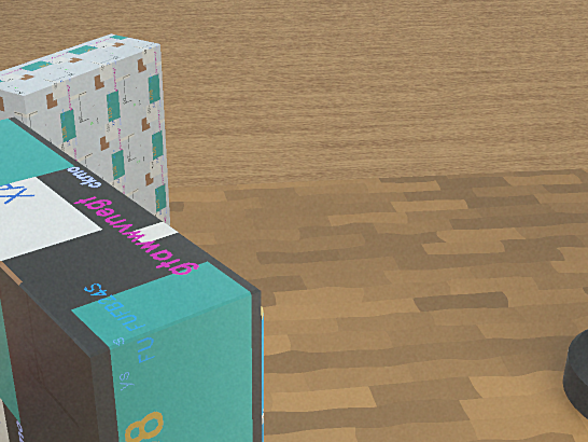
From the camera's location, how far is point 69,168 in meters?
0.39

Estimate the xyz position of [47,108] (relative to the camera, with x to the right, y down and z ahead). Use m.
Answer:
(-0.189, -0.087, 0.701)

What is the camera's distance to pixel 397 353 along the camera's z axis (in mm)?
774

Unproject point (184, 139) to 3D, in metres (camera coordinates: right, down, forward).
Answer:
(-0.348, -0.258, 2.904)

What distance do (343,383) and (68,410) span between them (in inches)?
17.91

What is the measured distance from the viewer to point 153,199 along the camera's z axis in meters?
0.85

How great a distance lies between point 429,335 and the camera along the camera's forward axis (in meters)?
0.80

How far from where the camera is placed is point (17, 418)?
355 mm

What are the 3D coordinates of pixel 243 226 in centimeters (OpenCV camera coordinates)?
(-5.4, 0.6, 97.5)

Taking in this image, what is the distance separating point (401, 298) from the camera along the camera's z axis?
0.85 metres

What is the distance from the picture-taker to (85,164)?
0.75m

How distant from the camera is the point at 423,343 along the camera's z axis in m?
0.79

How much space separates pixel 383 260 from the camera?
3.002 feet
